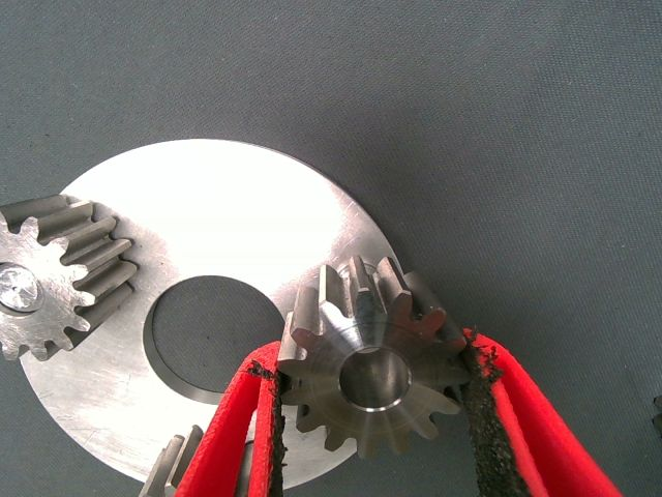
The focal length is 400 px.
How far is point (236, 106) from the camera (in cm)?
12.2
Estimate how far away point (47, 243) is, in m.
0.10
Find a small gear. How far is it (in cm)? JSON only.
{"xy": [370, 347], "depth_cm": 8.1}
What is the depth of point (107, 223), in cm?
11.6
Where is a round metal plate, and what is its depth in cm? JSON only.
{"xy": [231, 209], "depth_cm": 12.3}
